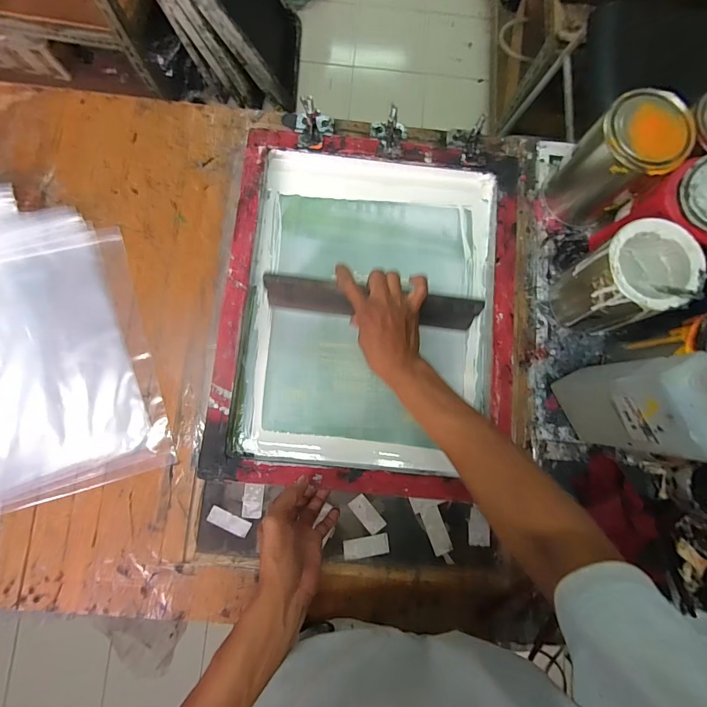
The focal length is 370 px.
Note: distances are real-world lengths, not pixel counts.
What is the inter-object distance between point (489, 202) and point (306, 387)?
39.8cm

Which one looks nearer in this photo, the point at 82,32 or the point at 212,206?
the point at 212,206

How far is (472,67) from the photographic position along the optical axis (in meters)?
1.471

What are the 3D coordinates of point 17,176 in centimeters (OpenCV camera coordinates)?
(-49.6, -26.1, 54.9)

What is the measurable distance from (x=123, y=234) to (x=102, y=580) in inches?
18.96

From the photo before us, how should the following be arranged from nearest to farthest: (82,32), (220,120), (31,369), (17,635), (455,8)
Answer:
1. (31,369)
2. (220,120)
3. (82,32)
4. (17,635)
5. (455,8)

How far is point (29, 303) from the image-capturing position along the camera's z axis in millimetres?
528

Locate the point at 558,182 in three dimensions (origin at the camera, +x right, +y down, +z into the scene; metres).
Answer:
(0.305, -0.254, 0.550)

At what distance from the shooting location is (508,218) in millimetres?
543

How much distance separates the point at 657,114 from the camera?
44.4 cm

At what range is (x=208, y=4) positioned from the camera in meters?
1.053

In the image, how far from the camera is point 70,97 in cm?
57.0

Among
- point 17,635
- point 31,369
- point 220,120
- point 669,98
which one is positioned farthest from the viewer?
point 17,635

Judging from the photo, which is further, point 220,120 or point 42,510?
point 220,120

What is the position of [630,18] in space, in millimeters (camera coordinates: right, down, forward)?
(505, -609, 674)

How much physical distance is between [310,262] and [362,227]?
0.319 feet

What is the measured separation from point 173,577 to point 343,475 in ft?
0.869

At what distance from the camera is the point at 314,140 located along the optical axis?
0.547 meters

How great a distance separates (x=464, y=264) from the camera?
1.848 feet

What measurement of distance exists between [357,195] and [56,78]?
1589mm

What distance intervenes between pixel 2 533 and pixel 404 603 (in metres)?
0.536

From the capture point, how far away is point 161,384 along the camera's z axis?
531 millimetres

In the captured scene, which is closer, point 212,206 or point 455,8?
point 212,206
